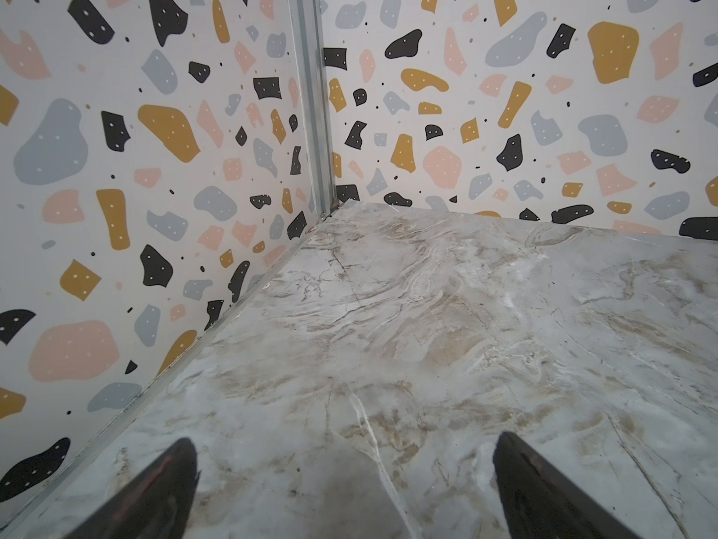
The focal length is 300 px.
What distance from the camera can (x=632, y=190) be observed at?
41.0cm

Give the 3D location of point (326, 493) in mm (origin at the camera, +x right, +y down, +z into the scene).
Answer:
(-20, 129, 179)

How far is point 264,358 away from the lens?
10.46 inches

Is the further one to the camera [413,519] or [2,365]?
[2,365]

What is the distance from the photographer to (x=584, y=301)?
30.8 cm

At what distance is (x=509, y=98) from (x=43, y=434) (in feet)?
1.919

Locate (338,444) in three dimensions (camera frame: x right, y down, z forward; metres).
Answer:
(-0.015, 0.113, 0.202)

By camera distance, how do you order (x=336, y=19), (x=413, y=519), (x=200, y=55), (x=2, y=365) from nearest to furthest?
(x=413, y=519), (x=2, y=365), (x=200, y=55), (x=336, y=19)

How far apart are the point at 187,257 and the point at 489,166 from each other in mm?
422

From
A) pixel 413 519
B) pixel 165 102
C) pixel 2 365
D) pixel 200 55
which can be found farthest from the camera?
pixel 200 55

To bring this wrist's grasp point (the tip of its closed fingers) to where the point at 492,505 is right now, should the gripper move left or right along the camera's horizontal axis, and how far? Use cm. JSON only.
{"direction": "right", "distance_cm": 8.2}

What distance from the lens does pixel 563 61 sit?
37.4 cm

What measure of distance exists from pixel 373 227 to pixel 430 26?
24.6 cm

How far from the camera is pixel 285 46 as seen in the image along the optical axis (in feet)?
1.401

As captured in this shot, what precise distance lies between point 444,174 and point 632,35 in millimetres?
230

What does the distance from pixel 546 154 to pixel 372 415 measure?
1.309 ft

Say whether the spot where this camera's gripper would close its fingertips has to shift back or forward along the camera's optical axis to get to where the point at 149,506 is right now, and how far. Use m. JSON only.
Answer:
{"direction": "back", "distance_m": 0.025}

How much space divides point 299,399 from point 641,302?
0.333 meters

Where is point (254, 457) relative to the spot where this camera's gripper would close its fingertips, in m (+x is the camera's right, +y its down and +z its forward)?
(-0.066, 0.065, 0.105)

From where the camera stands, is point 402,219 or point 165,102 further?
point 402,219

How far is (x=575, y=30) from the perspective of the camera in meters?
0.359

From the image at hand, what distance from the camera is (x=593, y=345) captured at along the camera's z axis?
10.37 inches

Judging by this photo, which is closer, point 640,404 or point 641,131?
point 640,404

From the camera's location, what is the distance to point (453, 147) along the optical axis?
46.1 cm

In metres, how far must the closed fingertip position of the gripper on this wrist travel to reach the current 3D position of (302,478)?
0.122

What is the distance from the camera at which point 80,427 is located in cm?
24.7

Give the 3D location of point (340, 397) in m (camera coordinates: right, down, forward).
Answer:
(-0.015, 0.094, 0.231)
